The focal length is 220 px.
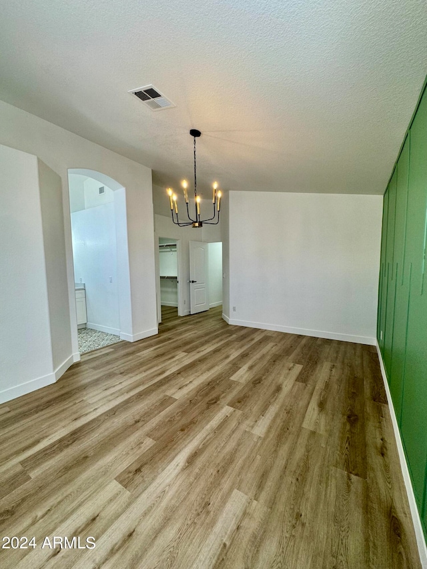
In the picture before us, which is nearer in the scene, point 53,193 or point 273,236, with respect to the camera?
point 53,193

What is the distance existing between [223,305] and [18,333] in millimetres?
4297

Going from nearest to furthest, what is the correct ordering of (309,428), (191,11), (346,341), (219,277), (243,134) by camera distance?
(191,11) < (309,428) < (243,134) < (346,341) < (219,277)

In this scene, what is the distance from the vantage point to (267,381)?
2.83m

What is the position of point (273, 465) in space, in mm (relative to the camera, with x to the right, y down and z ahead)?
(438, 1331, 1647)

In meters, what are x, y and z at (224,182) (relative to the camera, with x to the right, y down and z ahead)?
(0.22, -2.07, 4.56)

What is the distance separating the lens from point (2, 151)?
7.62 feet

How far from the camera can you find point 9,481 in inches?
60.1

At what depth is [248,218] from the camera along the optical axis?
16.6 feet

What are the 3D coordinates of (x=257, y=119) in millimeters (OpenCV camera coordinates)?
(458, -1702, 2320)

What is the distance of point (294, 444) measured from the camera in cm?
185

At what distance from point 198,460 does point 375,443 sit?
4.84 feet

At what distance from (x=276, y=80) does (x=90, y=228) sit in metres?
4.48

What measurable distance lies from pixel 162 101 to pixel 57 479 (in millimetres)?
3253

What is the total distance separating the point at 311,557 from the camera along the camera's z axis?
1.12 m

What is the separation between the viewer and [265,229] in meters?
4.93

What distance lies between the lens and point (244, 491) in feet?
4.78

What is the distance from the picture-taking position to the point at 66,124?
2.92 metres

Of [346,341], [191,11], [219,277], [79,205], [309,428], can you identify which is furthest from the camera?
[219,277]

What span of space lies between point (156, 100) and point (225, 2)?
1116 mm

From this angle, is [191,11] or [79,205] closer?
[191,11]

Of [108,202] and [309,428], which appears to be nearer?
[309,428]

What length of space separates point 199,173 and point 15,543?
465cm
